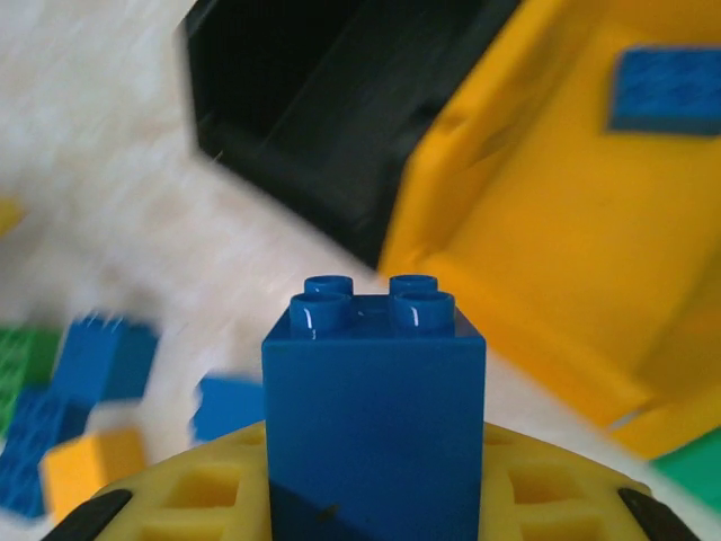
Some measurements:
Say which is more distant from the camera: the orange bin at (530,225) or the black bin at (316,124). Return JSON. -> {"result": "black bin"}
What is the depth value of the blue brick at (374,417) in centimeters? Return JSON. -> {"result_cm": 6}
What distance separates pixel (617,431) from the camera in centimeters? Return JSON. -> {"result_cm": 16}
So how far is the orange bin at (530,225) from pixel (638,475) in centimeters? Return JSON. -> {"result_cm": 11}
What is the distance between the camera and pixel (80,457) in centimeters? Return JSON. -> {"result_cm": 21}
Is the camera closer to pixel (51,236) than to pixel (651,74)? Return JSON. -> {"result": false}
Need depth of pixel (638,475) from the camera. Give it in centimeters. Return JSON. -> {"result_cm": 18}
